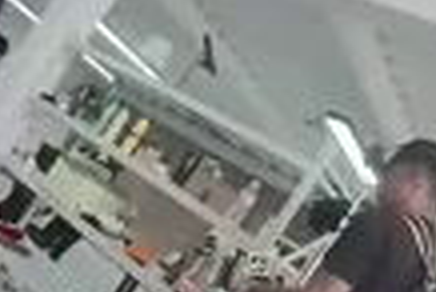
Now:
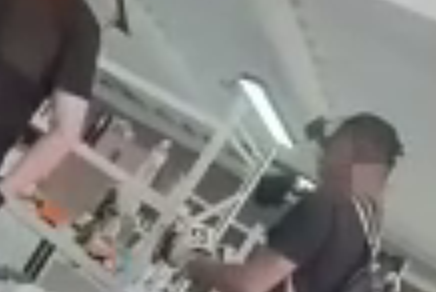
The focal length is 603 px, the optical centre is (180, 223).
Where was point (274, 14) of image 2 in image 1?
[361, 52]
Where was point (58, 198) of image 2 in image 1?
[145, 235]
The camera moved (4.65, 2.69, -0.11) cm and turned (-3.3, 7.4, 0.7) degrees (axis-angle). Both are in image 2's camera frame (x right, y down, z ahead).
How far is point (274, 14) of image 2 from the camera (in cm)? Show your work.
Same point in image 1: (361, 52)
Lens distortion: too large to triangulate
Depth ≈ 351.6 cm
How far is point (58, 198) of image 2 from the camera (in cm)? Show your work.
Same point in image 1: (145, 235)
Lens distortion: small
Corrected for the turn = (145, 235) rotated by (3.3, -7.4, -0.7) degrees = (66, 201)
Disparity in x = 66 − 58 = 8 px, too small to triangulate
Depth ≈ 314.8 cm
